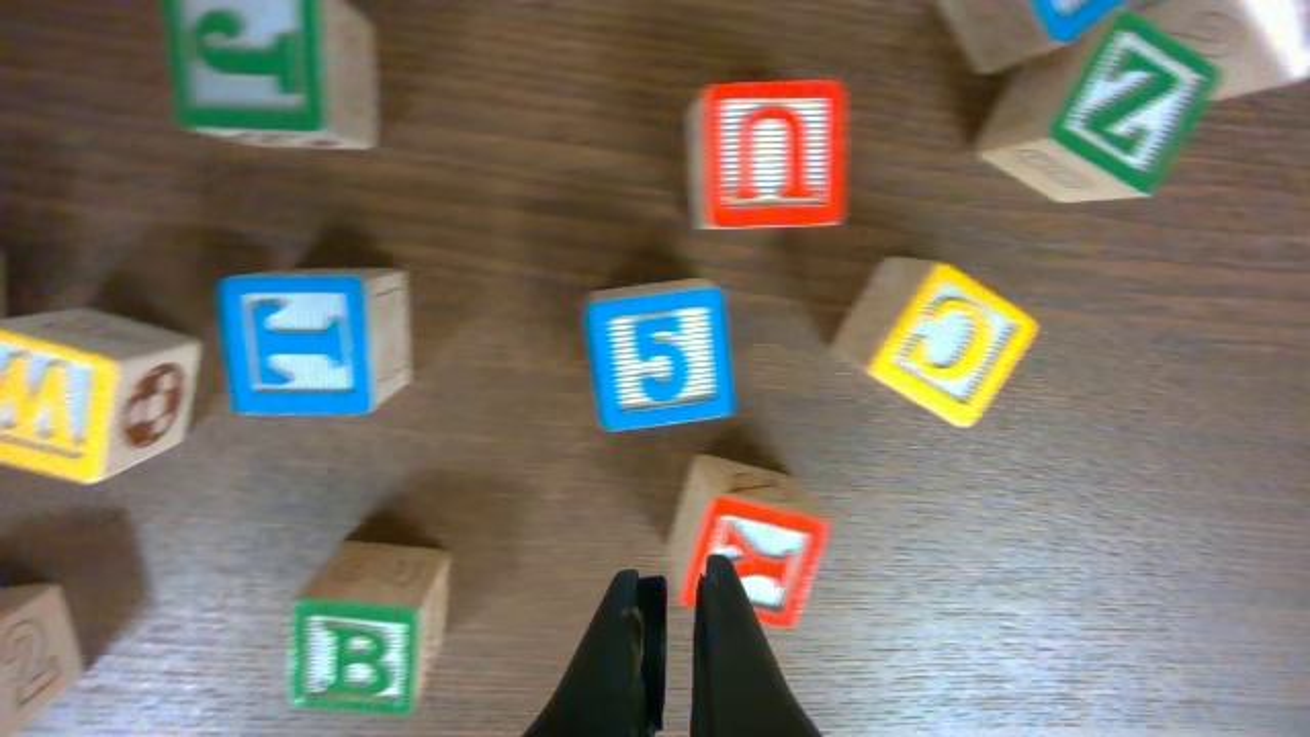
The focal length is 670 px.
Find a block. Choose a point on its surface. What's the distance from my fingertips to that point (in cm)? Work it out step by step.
Where the fingertips would meet: at (650, 605), depth ~ 9.5 cm
Block: at (316, 324), depth ~ 14.5 cm
Ahead = object depth - fingertip depth = 14.5 - 9.5 = 5.0 cm
Right of the fingertips ~ -7.4 cm
Down from the fingertips ~ -4.4 cm
Total distance = sqrt(ahead**2 + right**2 + down**2) = sqrt(5.0**2 + (-7.4)**2 + (-4.4)**2) = 10.0 cm
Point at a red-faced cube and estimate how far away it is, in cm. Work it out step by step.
Location: (766, 125)
Edge pixels: (767, 82), (771, 225)
Size in the image = sqrt((771 - 767)**2 + (225 - 82)**2) = 143 px
Physical size ~ 3.0 cm
Depth = focal length * physical size / size in the image = 670 * 3.0 / 143 = 14.1 cm
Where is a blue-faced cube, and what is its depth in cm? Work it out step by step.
Location: (658, 324)
Edge pixels: (652, 286), (669, 424)
Size in the image = sqrt((669 - 652)**2 + (424 - 286)**2) = 139 px
Physical size ~ 3.2 cm
Depth = focal length * physical size / size in the image = 670 * 3.2 / 139 = 15.4 cm
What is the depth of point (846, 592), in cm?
20.0
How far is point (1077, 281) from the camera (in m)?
0.185
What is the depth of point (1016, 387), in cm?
19.0
